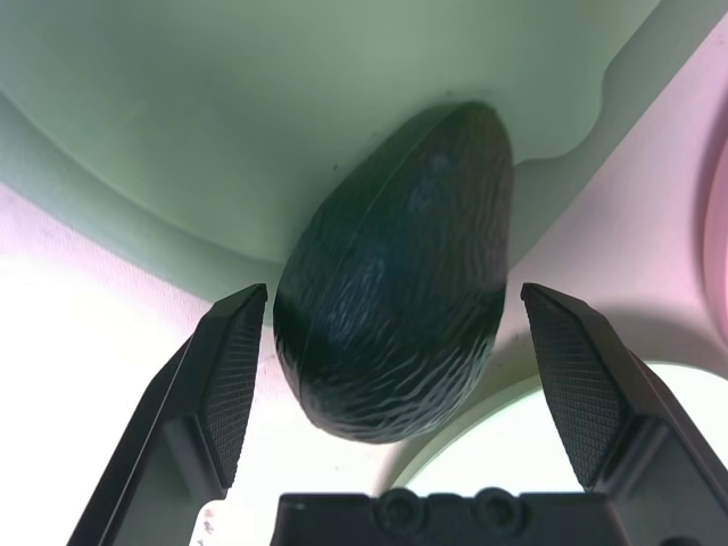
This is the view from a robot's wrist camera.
Query: Which one is deeper in the image, the point at column 520, row 438 or the avocado at column 397, row 273? Reply in plain English.
Result: The point at column 520, row 438 is the farther one.
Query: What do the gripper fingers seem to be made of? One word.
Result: Plastic
Query: How far from the avocado at column 397, row 273 is the point at column 520, row 438? Give it in inches. Roughly is fine. Reply in plain English.
Result: approx 4 in
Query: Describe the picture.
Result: A dark avocado rests at the edge of a pale green dish between open black gripper fingers, with a round white item and a pink item partly in view.
Query: Okay, the point at column 552, row 305 versus the point at column 656, row 421: which one's closer to the camera? Reply in plain English.
Result: That's the point at column 656, row 421.
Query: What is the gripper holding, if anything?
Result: Nothing yet; its jaws are open around an avocado
